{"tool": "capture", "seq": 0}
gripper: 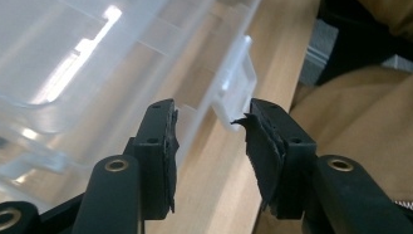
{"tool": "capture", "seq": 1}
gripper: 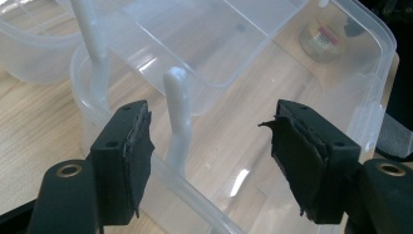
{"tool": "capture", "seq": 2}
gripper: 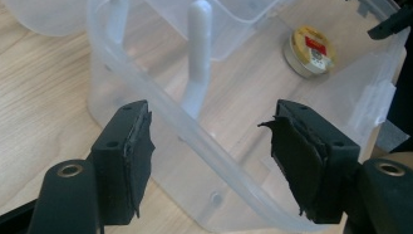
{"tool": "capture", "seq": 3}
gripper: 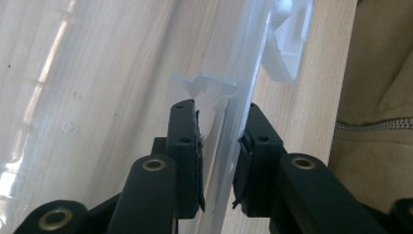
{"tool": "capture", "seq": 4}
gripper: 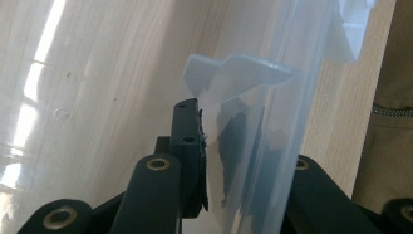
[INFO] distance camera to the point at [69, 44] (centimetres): 14
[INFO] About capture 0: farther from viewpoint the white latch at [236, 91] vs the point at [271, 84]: point at [271, 84]
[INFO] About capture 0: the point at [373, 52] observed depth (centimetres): 45
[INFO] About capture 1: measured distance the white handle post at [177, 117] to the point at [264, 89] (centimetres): 24
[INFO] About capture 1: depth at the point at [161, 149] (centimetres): 26
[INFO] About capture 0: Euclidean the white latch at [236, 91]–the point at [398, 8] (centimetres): 26
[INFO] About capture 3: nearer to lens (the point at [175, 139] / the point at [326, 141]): point at [175, 139]
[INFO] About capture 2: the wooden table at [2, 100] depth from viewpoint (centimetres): 20
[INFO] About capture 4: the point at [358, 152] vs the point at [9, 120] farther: point at [358, 152]
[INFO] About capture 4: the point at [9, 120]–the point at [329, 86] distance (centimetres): 18
